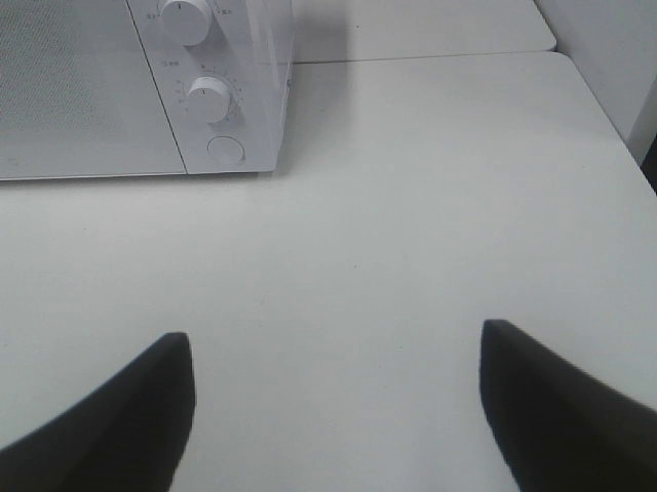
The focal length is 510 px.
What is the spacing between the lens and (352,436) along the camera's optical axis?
0.355m

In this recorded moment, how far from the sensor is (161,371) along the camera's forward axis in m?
0.099

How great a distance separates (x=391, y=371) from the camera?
386 mm

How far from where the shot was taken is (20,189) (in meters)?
0.550

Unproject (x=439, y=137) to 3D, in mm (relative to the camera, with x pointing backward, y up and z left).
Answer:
(-570, 99, -123)

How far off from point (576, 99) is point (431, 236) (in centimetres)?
28.1

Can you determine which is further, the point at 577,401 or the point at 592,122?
the point at 592,122

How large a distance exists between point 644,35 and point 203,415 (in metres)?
0.530

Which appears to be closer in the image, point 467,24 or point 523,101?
point 523,101

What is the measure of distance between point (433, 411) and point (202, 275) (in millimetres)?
226

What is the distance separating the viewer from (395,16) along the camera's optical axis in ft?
2.485

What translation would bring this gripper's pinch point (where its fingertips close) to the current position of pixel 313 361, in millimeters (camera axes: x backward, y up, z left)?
(-275, -72, 12)

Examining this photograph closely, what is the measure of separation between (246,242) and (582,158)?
13.94 inches

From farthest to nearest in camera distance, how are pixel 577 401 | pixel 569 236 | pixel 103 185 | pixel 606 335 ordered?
pixel 103 185 > pixel 569 236 > pixel 606 335 > pixel 577 401

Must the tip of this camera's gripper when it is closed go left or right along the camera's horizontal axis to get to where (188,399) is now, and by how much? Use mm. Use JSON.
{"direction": "left", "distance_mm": 31}

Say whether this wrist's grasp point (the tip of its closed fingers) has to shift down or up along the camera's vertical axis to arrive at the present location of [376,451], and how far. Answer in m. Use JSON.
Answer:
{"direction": "down", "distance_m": 0.120}

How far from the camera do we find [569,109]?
593mm

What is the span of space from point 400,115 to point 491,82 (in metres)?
0.131

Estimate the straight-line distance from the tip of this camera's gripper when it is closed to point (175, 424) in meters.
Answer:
0.036

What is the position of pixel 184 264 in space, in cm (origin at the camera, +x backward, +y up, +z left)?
(-46.7, -3.4, 13.1)

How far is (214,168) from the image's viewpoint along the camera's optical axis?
20.28 inches

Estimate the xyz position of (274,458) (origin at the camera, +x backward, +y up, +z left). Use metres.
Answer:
(-0.348, -0.156, 0.037)

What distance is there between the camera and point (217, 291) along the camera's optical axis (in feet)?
1.458

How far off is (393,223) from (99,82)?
0.287 meters

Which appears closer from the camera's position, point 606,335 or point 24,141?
point 606,335

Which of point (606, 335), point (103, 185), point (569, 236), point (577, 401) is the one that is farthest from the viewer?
point (103, 185)

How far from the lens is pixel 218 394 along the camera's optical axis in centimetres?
38.2
